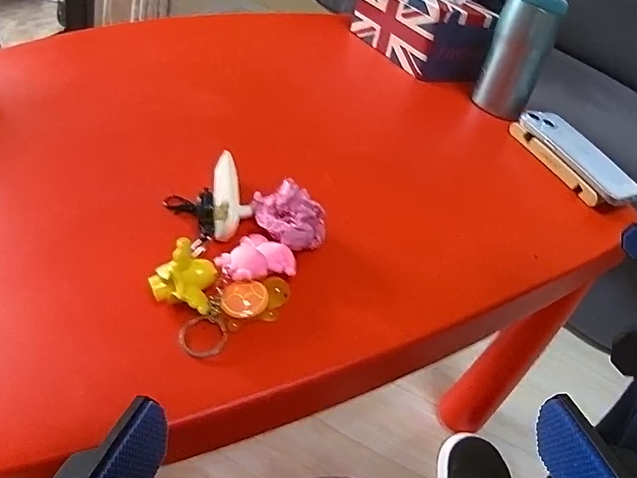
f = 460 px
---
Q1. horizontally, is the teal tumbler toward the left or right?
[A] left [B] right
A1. [B]

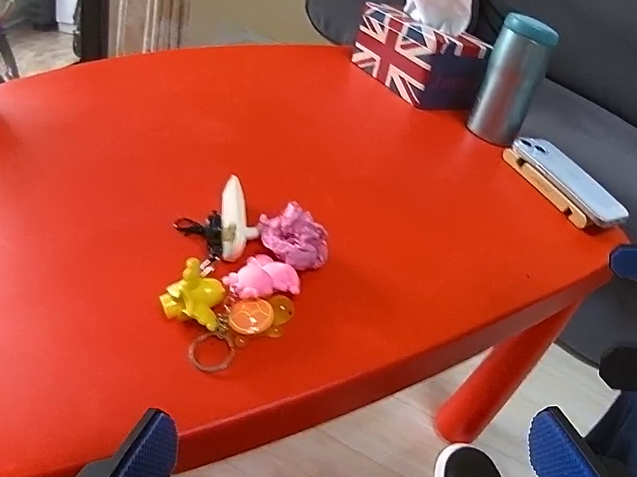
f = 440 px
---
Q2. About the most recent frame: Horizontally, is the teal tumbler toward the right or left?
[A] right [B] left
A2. [A]

